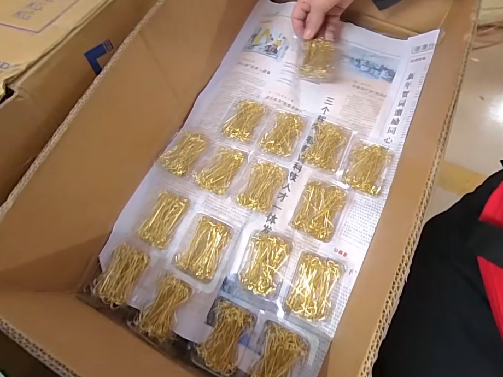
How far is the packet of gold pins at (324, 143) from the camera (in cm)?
44.9
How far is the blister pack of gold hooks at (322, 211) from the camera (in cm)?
40.9
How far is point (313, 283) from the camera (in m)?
0.36
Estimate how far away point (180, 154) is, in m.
0.45
